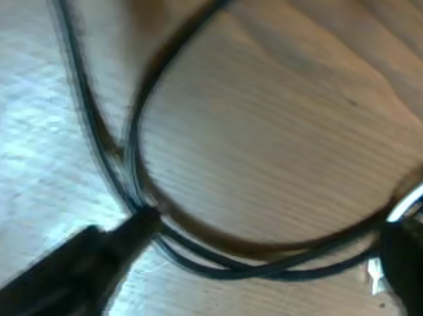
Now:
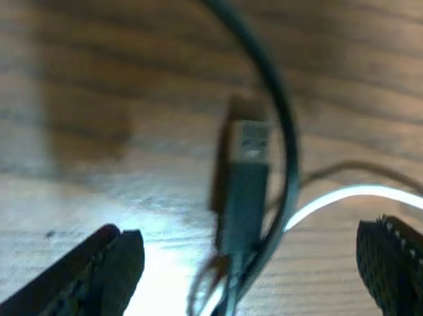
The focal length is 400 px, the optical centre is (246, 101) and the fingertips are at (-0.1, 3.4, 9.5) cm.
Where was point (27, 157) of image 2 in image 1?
[370, 46]
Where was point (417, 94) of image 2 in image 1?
out of view
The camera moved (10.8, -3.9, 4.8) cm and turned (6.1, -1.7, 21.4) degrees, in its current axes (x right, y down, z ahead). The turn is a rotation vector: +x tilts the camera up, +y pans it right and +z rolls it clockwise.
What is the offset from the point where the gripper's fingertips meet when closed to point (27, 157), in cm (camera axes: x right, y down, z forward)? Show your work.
Same point in image 1: (370, 46)
Lens distortion: small
Corrected for the turn = (370, 46) rotated by (-6.1, 1.7, -21.4) degrees = (360, 44)
Disparity in x = 360 - 27 = 333 px
Pixels from centre = 360 - 246 = 114 px
Depth = (focal length · move right - pixels from centre · move ahead) / disparity = (400 · 10.8 - 114 · 4.8) / 333 = (4320 - 547.2) / 333 = 3772.8 / 333 = 11.3 cm
Right of the camera = (x - centre x) · depth / focal length = (27 - 246) · 11.3 / 400 = -6.2 cm
Down from the camera = (y - centre y) · depth / focal length = (157 - 101) · 11.3 / 400 = 1.6 cm
From the fingertips = (right, down, depth) - fingertips = (-6.2, 1.6, 11.3) - (-0.1, 3.4, 9.5) = (-6.1, -1.8, 1.8) cm
Would the fingertips close on that exact spot? no
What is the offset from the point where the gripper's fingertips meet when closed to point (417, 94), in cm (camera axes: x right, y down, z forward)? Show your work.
Same point in image 1: out of view, so can't triangulate
Depth by eye ≈ 14.6 cm
Right of the camera = (x - centre x) · depth / focal length = (417 - 246) · 14.6 / 400 = 6.2 cm
Down from the camera = (y - centre y) · depth / focal length = (94 - 101) · 14.6 / 400 = -0.3 cm
From the fingertips = (right, down, depth) - fingertips = (6.2, -0.3, 14.6) - (-0.1, 3.4, 9.5) = (6.3, -3.7, 5.1) cm
Would the fingertips close on that exact spot? no
